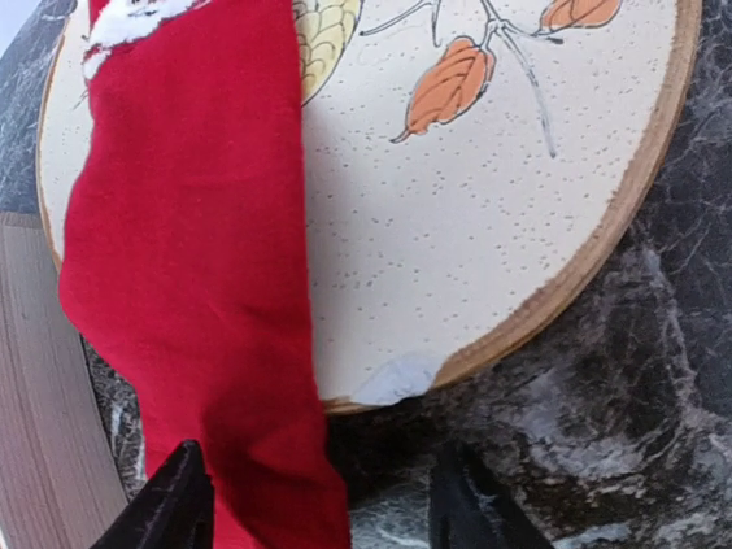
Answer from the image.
Operator: Give the straight-line distance between the wooden divided tray @ (x=18, y=489) and the tool tip.
Robot: 11.0 cm
Operator: lateral offset of the red sock @ (x=186, y=282) from the gripper fingers?
Robot: 3.0 cm to the left
Operator: How much approach distance remains between the fingertips and the red sock @ (x=186, y=282)?
Robot: 3.0 cm
